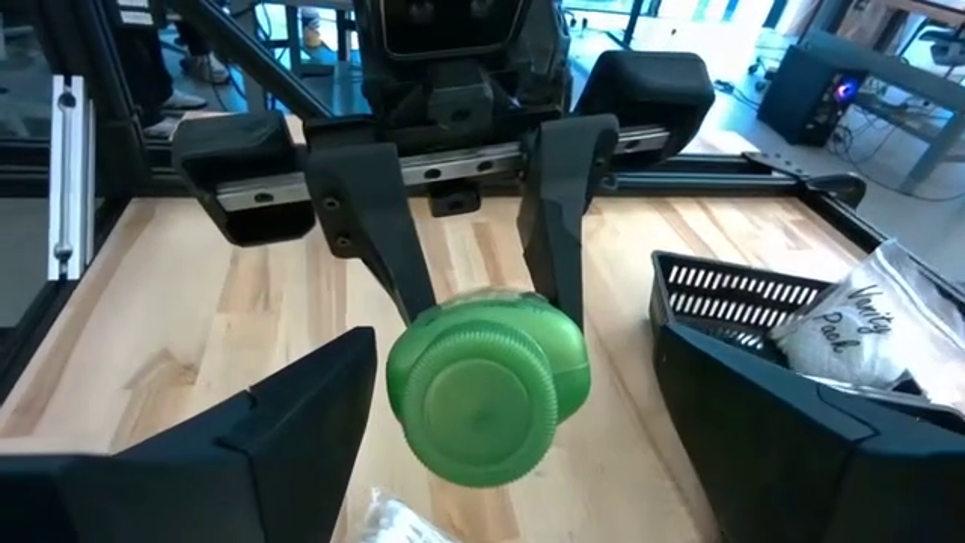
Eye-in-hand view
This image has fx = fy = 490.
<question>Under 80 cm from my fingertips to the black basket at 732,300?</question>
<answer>Yes.</answer>
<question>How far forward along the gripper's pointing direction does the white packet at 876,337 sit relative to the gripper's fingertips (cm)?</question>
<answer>17.8 cm.</answer>
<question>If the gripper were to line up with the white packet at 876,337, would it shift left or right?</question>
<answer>Right.</answer>
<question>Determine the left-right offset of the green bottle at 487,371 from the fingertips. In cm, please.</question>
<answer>Left: 0.9 cm.</answer>
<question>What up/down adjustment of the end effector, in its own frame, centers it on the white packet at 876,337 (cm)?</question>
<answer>Down: 9.4 cm.</answer>
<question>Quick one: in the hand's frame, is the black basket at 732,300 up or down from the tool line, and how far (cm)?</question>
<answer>Down: 10.4 cm.</answer>
